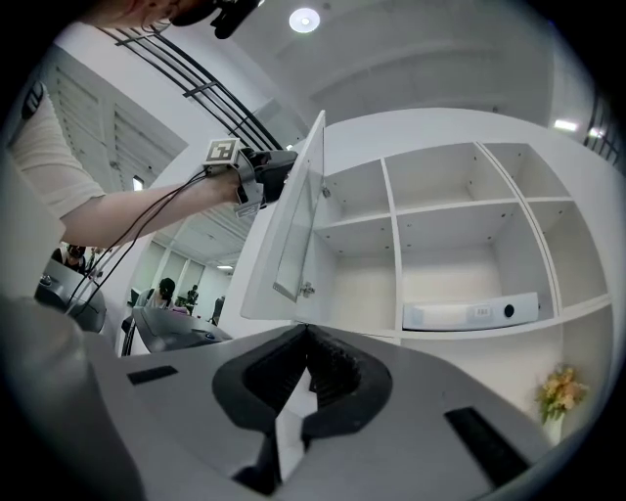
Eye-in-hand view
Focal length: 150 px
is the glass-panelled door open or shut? it's open
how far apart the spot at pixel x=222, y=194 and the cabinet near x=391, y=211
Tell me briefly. approx 42.5 cm
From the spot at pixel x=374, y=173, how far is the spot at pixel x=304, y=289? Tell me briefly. Estimated: 57.0 cm.
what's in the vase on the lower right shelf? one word flowers
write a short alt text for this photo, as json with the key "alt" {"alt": "fisheye view past a gripper of an arm reaching toward the door of white shelving in a bright room"}
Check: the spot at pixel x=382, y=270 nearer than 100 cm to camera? Yes.
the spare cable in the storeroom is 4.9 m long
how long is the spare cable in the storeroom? 4.9 m
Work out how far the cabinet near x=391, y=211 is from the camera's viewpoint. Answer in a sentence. I'd estimate 38.8 cm.
